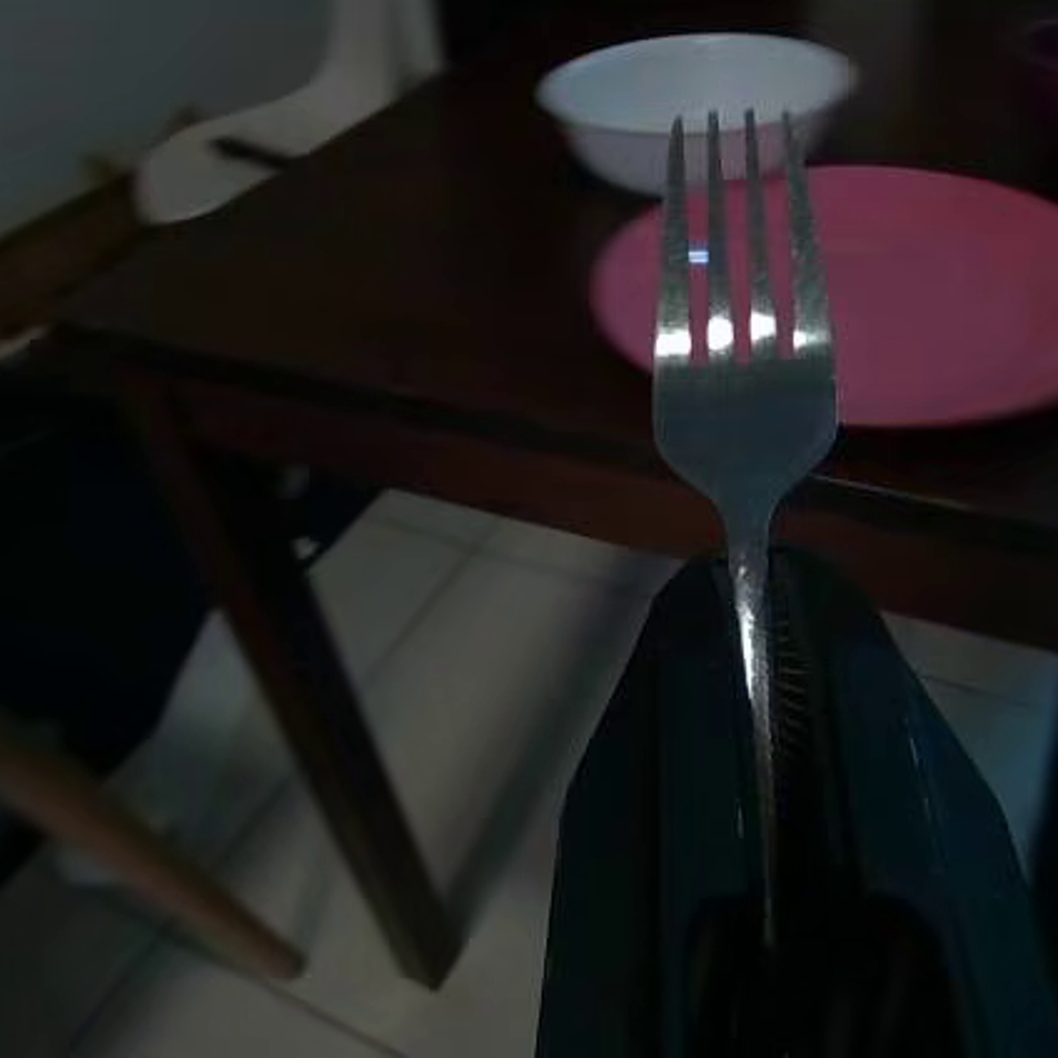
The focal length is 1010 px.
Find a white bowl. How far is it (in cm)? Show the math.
Location: (615, 98)
Opposite edges: (564, 132), (853, 79)
Apparent span = √((853 − 564)² + (132 − 79)²) = 294 px
True span ≈ 14.4 cm
Distance = focal length × true span ÷ apparent span = 1010 × 14.4 ÷ 294 = 49.5 cm
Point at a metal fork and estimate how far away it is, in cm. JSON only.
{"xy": [747, 422], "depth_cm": 11.7}
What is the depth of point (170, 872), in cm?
74.6
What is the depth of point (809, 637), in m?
0.086
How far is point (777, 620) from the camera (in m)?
0.090
